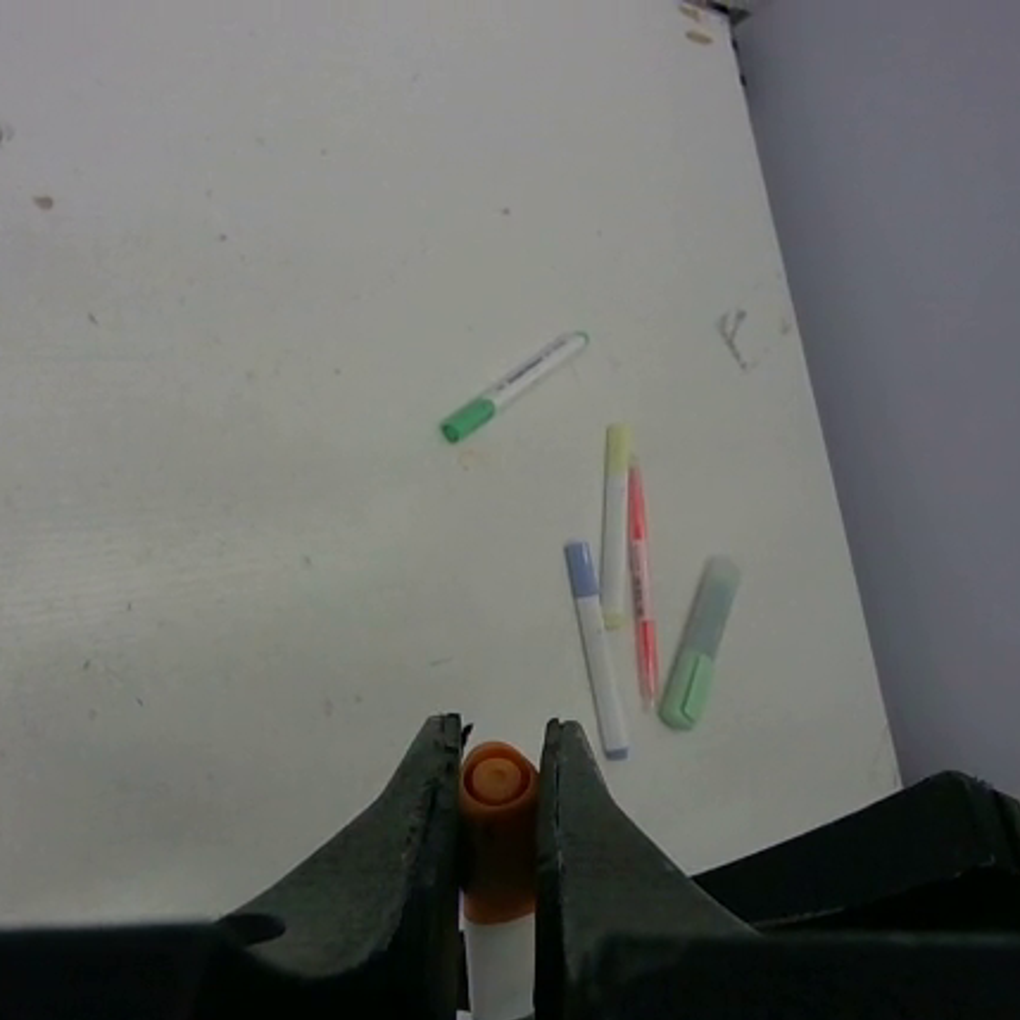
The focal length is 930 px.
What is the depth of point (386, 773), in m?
0.42
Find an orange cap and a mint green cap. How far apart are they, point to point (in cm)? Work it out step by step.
Orange cap: at (498, 783), depth ~ 12.7 cm
Mint green cap: at (467, 422), depth ~ 47.9 cm
Gap in the image plane ~ 11.7 cm
Depth gap = 47.9 - 12.7 = 35.2 cm
Distance = sqrt(gap in the image plane**2 + depth gap**2) = sqrt(11.7**2 + 35.2**2) = 37.1 cm
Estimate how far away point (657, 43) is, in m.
0.66
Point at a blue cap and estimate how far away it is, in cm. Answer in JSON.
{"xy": [576, 552], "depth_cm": 52.2}
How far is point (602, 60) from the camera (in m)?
0.61
